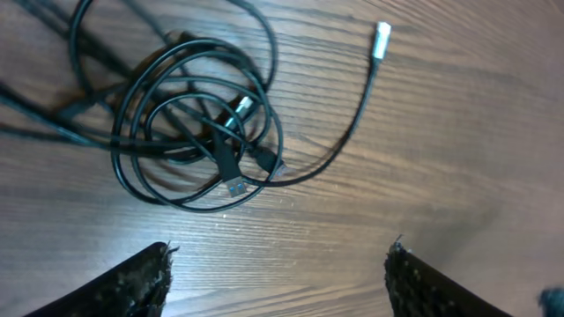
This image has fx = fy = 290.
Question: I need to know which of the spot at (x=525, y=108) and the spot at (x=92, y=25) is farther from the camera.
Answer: spot at (x=525, y=108)

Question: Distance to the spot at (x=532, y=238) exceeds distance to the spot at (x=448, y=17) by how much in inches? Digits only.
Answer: 7.5

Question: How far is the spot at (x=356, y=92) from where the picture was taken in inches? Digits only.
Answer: 10.3

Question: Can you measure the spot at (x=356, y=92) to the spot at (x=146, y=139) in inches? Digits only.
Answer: 7.1

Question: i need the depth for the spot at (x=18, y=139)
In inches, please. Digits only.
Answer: 7.2

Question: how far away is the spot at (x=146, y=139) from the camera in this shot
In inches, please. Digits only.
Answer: 8.1

